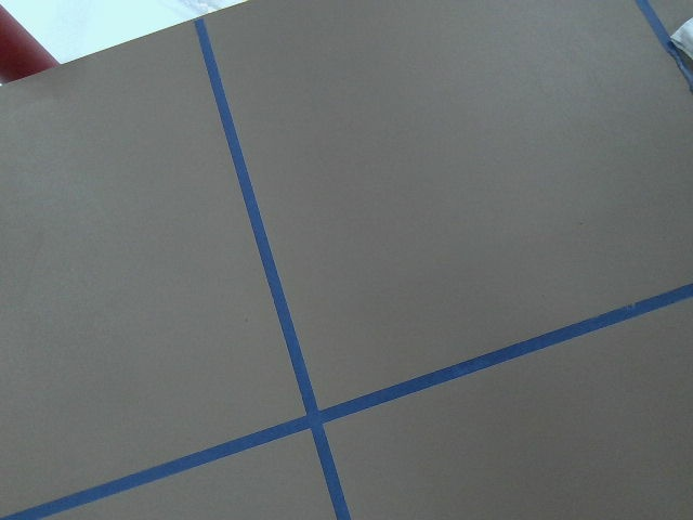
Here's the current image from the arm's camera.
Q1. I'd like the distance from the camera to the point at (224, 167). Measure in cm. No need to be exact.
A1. 46 cm

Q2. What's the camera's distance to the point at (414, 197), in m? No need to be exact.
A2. 0.44 m

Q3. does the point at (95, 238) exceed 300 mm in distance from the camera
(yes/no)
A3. yes

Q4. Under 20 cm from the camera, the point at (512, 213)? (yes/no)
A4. no

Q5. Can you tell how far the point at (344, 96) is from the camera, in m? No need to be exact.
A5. 0.47 m

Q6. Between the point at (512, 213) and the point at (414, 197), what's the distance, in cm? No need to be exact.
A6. 8 cm

